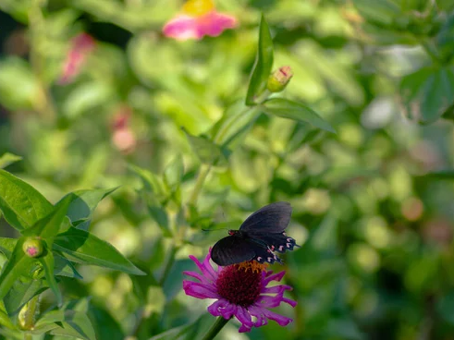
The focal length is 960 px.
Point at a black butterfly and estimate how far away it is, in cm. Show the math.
Position in the image: (257, 237)
Endpoints: (214, 261), (291, 212)
Size in the image = √((291 - 214)² + (261 - 212)²) = 91 px
Actual size ≈ 5.0 cm
Distance = focal length · actual size / size in the image = 960 · 5.0 / 91 = 52.7 cm
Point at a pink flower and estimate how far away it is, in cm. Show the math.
Position in the image: (239, 292)
Endpoints: (183, 273), (293, 307)
Size in the image = √((293 - 183)² + (307 - 273)²) = 115 px
Actual size ≈ 6.7 cm
Distance = focal length · actual size / size in the image = 960 · 6.7 / 115 = 55.9 cm
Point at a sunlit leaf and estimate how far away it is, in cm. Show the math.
Position in the image: (261, 63)
Endpoints: (252, 104), (263, 15)
Size in the image = √((263 - 252)² + (104 - 15)²) = 90 px
Actual size ≈ 5.4 cm
Distance = focal length · actual size / size in the image = 960 · 5.4 / 90 = 57.6 cm
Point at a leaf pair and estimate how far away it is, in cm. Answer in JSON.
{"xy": [43, 230], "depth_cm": 49.3}
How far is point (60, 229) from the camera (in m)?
0.50
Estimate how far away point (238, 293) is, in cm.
55.2
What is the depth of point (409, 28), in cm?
71.1
